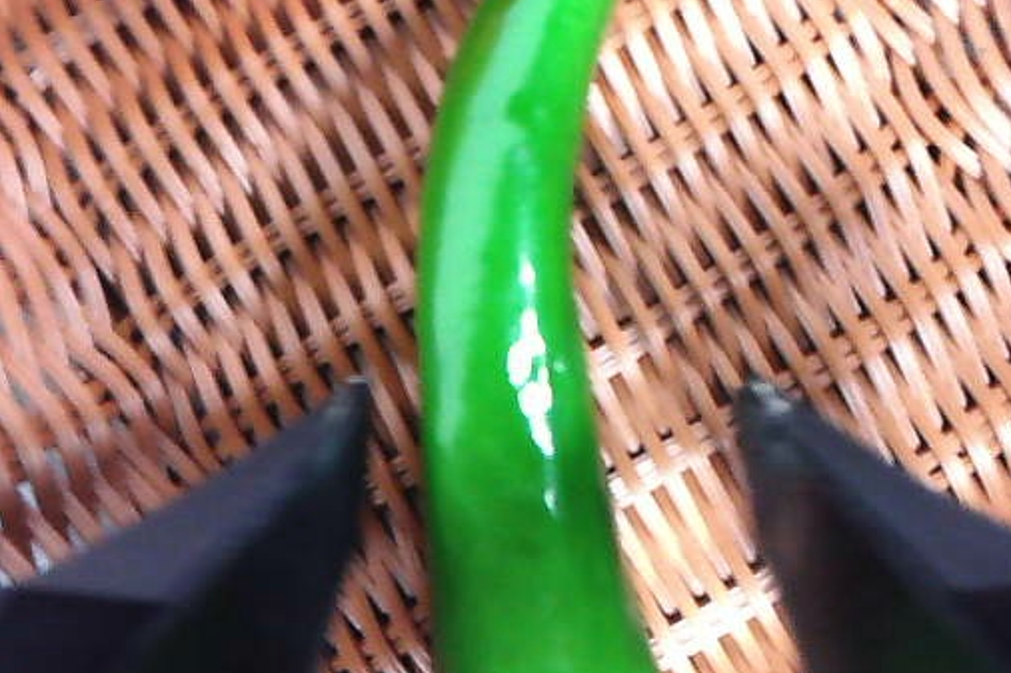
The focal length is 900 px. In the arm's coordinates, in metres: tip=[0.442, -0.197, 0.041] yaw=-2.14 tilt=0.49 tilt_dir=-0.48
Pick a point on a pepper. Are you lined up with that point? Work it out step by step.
Pepper: at (512, 346)
Where the gripper would land: (556, 408)
Offset right in the image ≈ -0.005 m
Offset up in the image ≈ 0.009 m
Image right, in the arm's axes = (cos(yaw), sin(yaw)) = (cos(-2.14), sin(-2.14)) = (-0.539, -0.842)
Image up, in the arm's axes = (-sin(yaw), cos(yaw)) = (0.842, -0.539)
Move = offset right × image right + offset up × image up = -0.005 × (-0.539, -0.842) + 0.009 × (0.842, -0.539) = (0.010, -0.001) m
New position = tip + move = (0.442, -0.197) + (0.010, -0.001) = (0.452, -0.198) m
Length of the move = √(0.010² + (-0.001)²) = 0.010 m
Lined up (within 0.02 m)? 0.010 < 0.02, so yes
